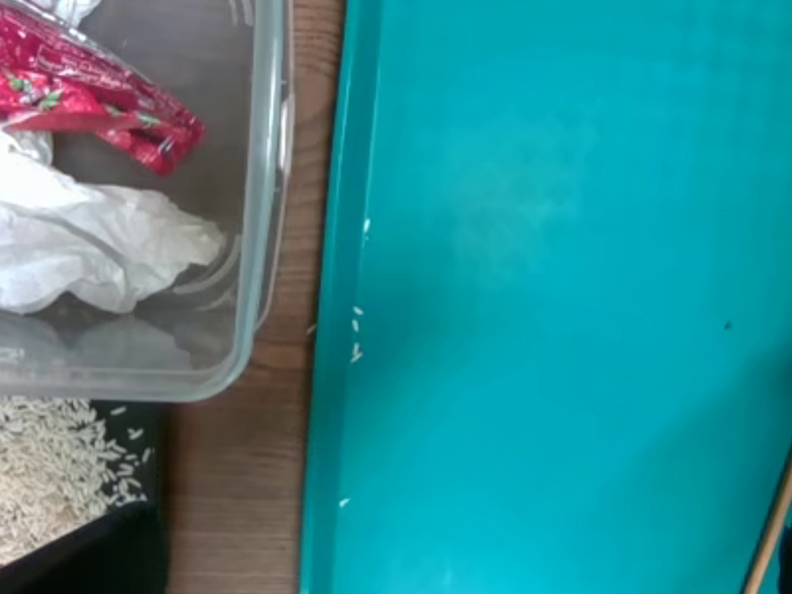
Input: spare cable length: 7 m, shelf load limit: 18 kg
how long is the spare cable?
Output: 7 m
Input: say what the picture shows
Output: A teal tray with a few stray grains sits on a wooden surface, next to a clear plastic container of wrappers and crumpled white material and a pile of rice-like grains.
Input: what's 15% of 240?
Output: 15% of 240 is 36.
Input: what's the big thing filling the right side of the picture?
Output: It's a flat teal tray with a raised edge.
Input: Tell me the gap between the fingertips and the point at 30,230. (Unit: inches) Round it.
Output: 9 inches
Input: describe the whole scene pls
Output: A clear plastic container holding a shiny red wrapper and crumpled white material is at the upper left, with a pile of pale rice-like grains on something dark below it. A mostly empty teal tray takes up the right side, with a few loose grains near its left edge and a thin tan stick at the lower right. Everything appears to be on a brown wood-grain surface.
